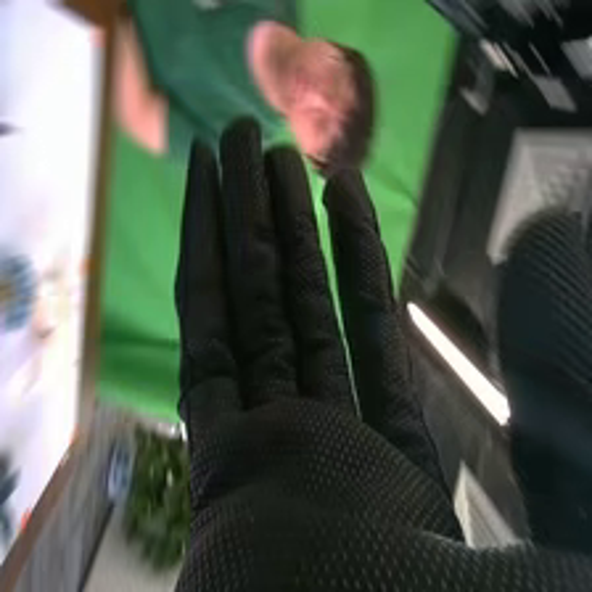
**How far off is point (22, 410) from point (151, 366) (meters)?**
About 1.14 meters.

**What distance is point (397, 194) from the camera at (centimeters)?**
About 141 centimeters.

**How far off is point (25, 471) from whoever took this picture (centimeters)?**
About 29 centimeters.

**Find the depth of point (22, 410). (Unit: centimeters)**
About 27 centimeters.

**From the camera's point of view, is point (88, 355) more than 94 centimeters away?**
No.

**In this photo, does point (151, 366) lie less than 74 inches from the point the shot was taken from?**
Yes.

